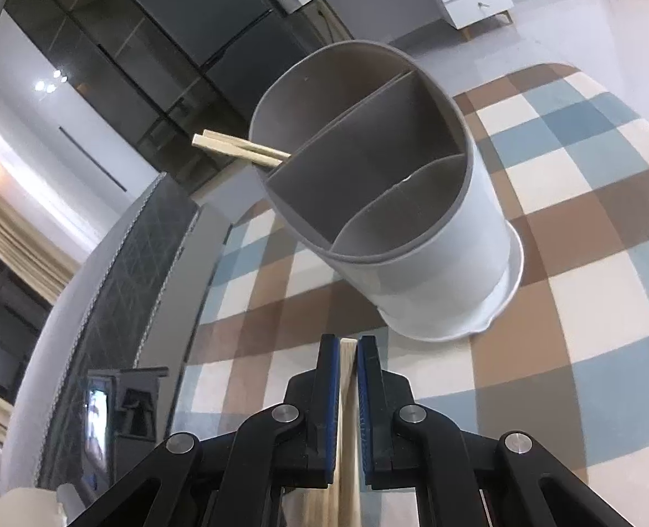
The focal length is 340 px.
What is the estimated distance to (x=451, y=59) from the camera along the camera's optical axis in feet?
4.35

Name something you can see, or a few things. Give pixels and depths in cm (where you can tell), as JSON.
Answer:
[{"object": "checked tablecloth", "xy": [645, 294]}, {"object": "white utensil holder", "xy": [396, 205], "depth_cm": 17.1}, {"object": "chopstick", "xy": [346, 399]}, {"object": "dark cabinet", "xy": [208, 0], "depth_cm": 120.5}]

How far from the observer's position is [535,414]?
15.6 cm

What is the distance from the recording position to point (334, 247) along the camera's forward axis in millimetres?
170

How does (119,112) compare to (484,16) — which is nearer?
(484,16)

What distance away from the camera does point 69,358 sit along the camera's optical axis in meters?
0.63

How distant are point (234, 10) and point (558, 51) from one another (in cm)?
142.6

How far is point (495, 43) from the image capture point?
3.903 ft

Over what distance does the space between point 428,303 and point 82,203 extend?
2920mm

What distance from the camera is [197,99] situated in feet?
5.67

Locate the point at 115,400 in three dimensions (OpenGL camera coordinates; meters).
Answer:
(-0.107, -0.069, -0.139)

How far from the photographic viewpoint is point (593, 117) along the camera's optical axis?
23.8 centimetres

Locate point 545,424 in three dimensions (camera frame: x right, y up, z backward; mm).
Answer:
(123, -93, -148)

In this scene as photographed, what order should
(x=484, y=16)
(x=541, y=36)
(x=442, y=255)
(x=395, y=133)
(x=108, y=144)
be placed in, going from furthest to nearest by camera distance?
(x=108, y=144)
(x=484, y=16)
(x=541, y=36)
(x=395, y=133)
(x=442, y=255)

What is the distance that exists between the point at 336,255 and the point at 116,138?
2.47m

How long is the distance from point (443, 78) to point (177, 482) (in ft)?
5.07

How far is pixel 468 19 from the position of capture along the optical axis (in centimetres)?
123.7

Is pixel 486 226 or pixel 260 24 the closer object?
pixel 486 226
